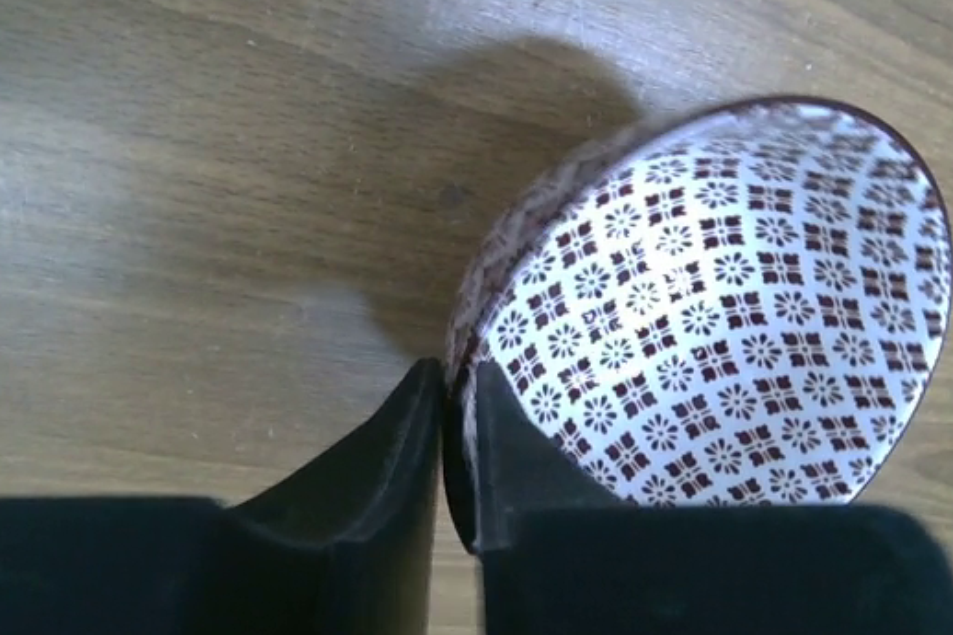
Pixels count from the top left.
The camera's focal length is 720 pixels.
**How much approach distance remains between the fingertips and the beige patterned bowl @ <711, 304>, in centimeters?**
3.6

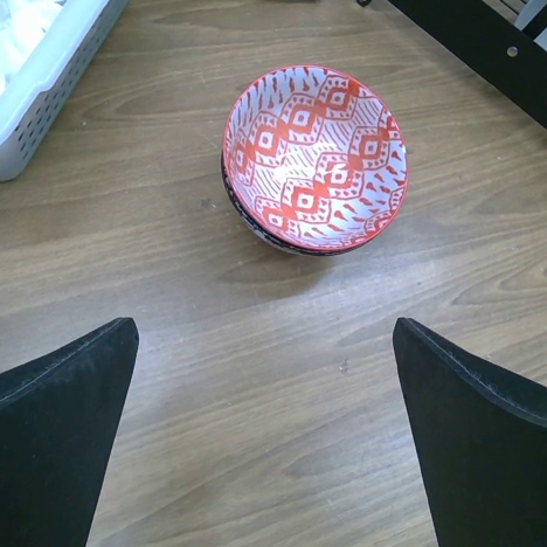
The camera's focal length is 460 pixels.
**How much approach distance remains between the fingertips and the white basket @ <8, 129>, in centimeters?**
11.0

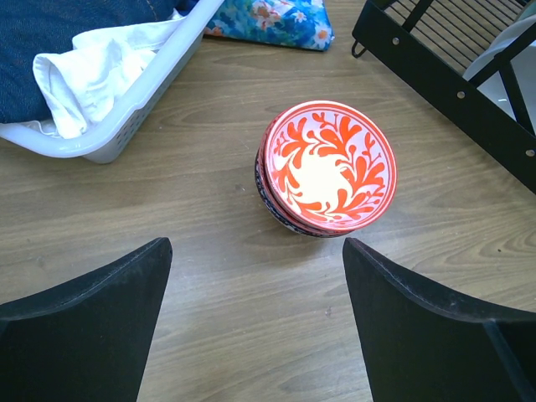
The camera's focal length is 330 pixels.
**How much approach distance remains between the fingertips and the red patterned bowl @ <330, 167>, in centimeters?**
14.8

